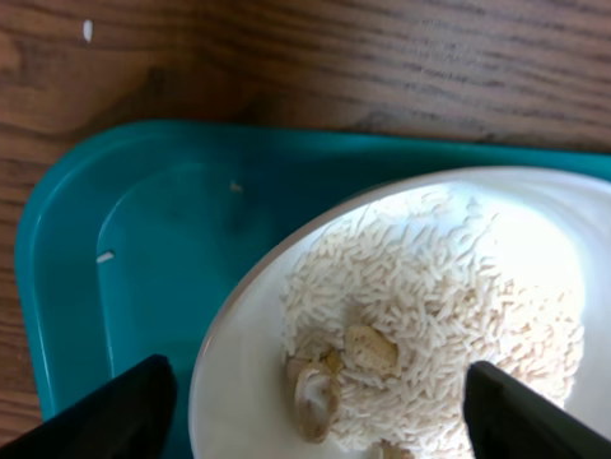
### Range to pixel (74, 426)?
Around 6.3 centimetres.

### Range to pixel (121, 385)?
Around 7.7 centimetres.

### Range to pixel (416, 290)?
Around 11.9 centimetres.

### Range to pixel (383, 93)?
Around 11.3 centimetres.

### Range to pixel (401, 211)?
Around 11.4 centimetres.

